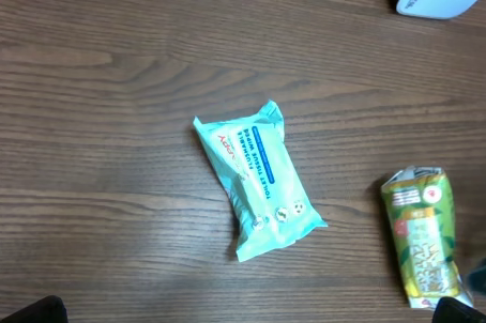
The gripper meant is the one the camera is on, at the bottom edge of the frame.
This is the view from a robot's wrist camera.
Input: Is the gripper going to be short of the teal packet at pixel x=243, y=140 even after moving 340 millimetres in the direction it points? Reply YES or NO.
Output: NO
